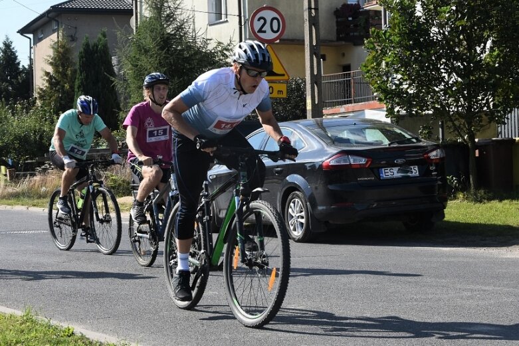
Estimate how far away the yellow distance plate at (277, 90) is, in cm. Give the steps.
Edges: (269, 90), (287, 90)
Physical size ≈ 31.4 cm
Apparent size = 287 - 269 = 18 px
Focal length ≈ 870 px
Distance = focal length · physical size / apparent size = 870 · 31.4 / 18 = 1517.7 cm
